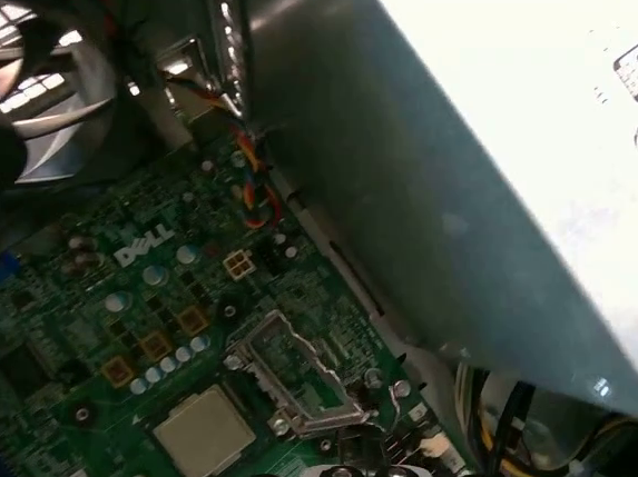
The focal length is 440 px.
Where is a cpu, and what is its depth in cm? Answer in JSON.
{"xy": [204, 434], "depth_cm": 18.9}
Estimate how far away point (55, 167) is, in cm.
13.9
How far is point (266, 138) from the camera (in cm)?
20.3
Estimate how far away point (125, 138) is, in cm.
13.6
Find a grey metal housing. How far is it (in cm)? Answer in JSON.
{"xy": [459, 194], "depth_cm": 8.7}
